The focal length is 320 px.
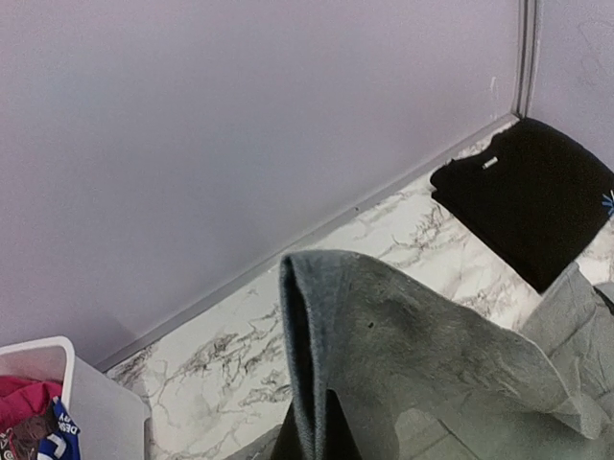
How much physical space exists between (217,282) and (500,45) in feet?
2.136

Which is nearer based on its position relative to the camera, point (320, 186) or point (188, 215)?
point (188, 215)

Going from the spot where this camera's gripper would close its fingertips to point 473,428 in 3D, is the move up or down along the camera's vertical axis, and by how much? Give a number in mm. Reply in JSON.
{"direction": "down", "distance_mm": 143}

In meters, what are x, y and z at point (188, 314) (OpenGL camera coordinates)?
(-0.193, -0.121, -0.467)

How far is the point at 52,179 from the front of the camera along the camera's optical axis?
272mm

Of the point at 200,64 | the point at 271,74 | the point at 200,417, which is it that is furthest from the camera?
the point at 200,417

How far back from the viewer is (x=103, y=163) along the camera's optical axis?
0.296 meters

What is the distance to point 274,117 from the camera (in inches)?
14.55

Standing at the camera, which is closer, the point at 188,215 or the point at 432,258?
the point at 188,215

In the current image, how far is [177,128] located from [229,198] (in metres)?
0.118

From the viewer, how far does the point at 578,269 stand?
0.982 feet

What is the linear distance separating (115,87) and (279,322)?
13.53 inches

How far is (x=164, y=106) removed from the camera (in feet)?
0.977

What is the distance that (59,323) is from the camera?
1.222 ft

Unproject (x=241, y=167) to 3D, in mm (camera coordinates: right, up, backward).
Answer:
(-89, 86, -390)

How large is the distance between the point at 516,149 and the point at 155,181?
55.6 cm

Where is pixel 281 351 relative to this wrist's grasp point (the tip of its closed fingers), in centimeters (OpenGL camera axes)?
(-4.1, -9.2, -29.8)

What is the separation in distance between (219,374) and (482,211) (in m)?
0.430

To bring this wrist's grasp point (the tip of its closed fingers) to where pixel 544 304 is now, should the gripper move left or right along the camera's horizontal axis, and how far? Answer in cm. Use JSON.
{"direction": "right", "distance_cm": 26.3}

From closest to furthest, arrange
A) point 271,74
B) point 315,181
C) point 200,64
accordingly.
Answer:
point 200,64 < point 271,74 < point 315,181

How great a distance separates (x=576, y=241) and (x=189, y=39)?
53.9 cm

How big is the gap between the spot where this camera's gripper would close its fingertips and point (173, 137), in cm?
32.1

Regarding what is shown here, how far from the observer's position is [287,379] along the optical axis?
0.368 meters

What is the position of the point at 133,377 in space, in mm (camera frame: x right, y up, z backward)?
(-277, -217, -415)

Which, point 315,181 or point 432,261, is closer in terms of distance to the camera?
point 432,261

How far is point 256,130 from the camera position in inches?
14.53

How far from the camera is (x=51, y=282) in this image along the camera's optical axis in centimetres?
33.5
